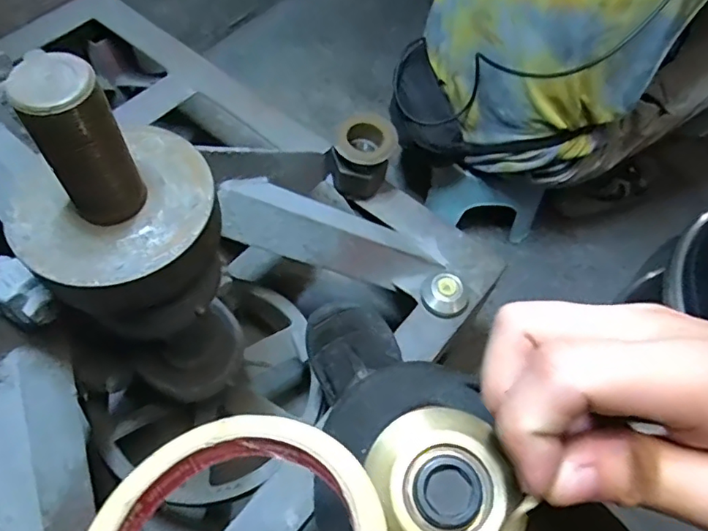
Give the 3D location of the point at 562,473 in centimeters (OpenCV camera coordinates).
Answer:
(6.2, 6.2, 16.2)

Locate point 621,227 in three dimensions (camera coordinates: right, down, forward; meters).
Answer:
(0.537, -0.077, 1.093)

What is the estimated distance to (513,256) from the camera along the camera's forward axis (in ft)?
3.547

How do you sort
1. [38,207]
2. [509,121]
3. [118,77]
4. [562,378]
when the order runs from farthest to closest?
[118,77] → [509,121] → [38,207] → [562,378]

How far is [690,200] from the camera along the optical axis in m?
1.203

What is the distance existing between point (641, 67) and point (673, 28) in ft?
0.189

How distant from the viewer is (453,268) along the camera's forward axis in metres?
0.757

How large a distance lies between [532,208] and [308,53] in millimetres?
656

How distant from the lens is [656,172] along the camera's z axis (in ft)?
3.749

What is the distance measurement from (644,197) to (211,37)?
101.8cm

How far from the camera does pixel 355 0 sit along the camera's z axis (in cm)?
132.8

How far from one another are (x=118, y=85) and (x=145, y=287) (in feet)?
2.653

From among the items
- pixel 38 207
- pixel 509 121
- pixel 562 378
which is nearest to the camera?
pixel 562 378

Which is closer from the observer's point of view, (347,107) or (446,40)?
(446,40)

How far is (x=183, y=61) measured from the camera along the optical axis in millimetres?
888

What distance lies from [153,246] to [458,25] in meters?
0.554

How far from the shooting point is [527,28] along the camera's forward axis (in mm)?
672

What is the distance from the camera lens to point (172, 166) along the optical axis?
41.9 cm

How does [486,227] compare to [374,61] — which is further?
[374,61]

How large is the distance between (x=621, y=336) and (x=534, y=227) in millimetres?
953

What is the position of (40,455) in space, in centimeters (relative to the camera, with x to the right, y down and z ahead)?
(-30.0, 18.2, 52.1)

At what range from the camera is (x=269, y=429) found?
0.641 ft
